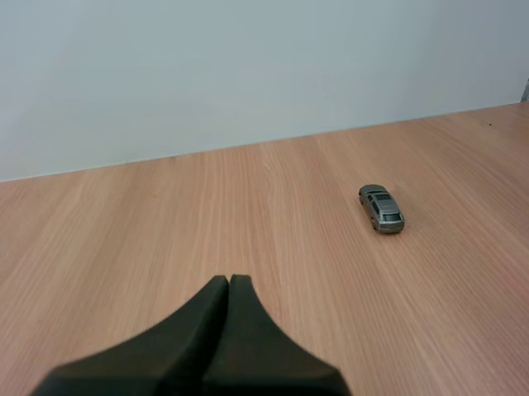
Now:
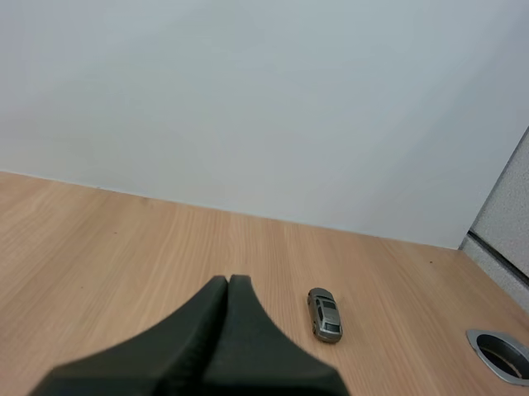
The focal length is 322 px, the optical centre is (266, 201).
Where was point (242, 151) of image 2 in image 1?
[247, 74]
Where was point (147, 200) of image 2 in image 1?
[175, 159]
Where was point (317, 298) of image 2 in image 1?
[369, 194]
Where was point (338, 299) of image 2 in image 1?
[392, 190]
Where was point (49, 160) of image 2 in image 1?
[74, 152]
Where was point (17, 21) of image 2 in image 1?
out of view
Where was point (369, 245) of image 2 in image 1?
[414, 129]
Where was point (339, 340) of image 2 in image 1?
[402, 228]
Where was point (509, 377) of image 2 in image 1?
out of view
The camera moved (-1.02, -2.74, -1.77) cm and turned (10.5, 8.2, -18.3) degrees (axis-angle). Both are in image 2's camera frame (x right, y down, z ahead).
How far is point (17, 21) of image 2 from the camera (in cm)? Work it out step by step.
In image 1: out of view, so can't triangulate
Estimated depth ≈ 37.1 cm
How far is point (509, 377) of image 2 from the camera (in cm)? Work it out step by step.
In image 1: out of view, so can't triangulate
Estimated depth ≈ 32.3 cm
